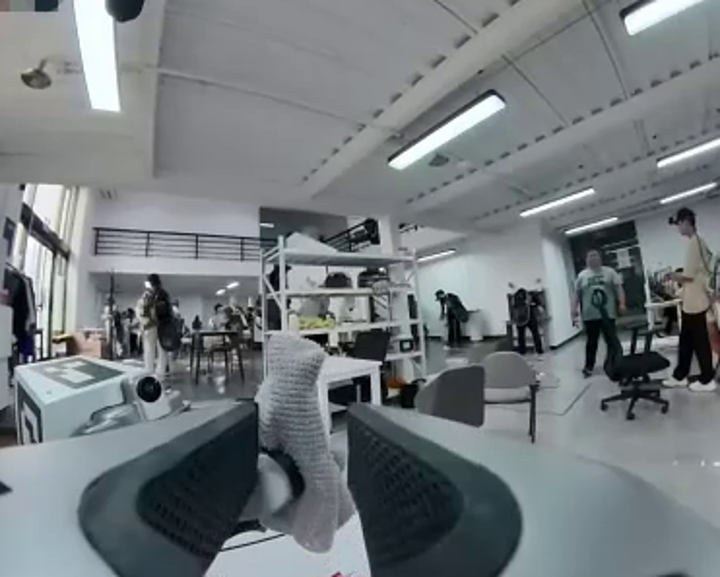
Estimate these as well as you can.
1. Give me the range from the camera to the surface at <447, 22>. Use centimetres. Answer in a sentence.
The surface at <447, 22> lies at roughly 153.1 centimetres from the camera.
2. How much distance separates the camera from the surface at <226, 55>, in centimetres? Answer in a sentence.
In camera coordinates, the surface at <226, 55> has a depth of 151.1 centimetres.
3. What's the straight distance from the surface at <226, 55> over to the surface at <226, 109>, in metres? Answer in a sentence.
The real-world distance between the surface at <226, 55> and the surface at <226, 109> is approximately 0.614 metres.
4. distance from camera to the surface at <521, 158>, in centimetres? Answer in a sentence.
Looking through the camera, the surface at <521, 158> is about 343.3 centimetres away.
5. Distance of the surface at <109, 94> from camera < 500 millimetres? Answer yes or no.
no
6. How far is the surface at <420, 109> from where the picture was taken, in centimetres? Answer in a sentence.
Measured from the camera, the surface at <420, 109> is 222.8 centimetres away.
